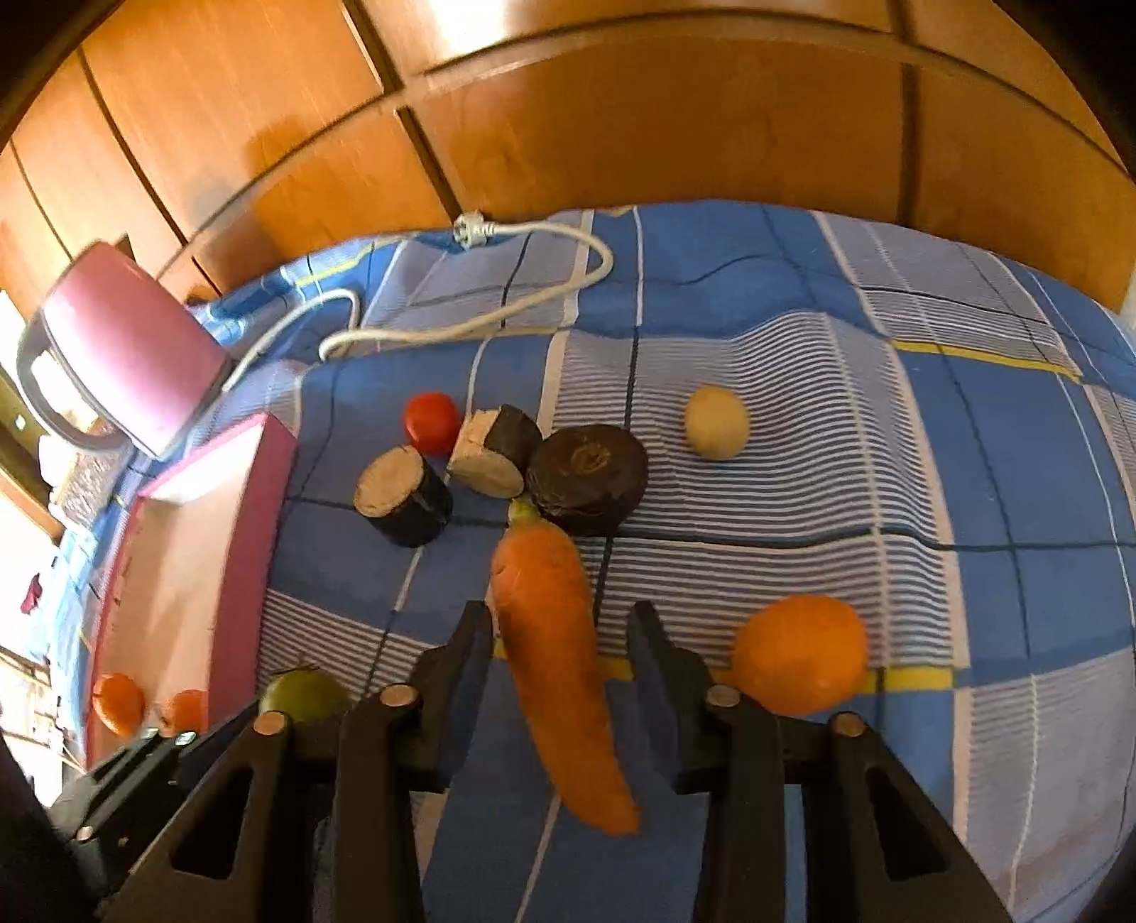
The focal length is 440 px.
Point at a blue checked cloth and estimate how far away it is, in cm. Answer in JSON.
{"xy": [889, 472], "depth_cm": 12.0}
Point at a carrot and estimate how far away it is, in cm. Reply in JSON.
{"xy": [542, 594], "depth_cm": 11.9}
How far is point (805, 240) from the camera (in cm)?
20.2
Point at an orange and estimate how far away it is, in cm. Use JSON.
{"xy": [802, 652], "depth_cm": 9.0}
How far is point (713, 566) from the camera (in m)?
0.13
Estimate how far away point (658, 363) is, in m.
0.18
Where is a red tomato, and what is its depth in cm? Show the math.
Position in the image: (432, 421)
Endpoints: (432, 392), (432, 454)
Apparent size = 454 − 392 = 62 px
True size ≈ 2.8 cm
Depth = focal length × true size ÷ apparent size = 440 × 2.8 ÷ 62 = 19.9 cm
